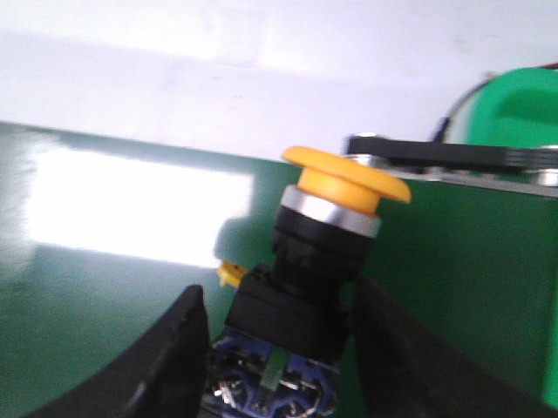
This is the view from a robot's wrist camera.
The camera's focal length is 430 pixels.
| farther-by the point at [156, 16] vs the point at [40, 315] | 95 mm. |
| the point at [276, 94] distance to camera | 291 mm. |
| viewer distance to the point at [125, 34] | 292 mm. |
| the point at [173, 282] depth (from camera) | 205 mm. |
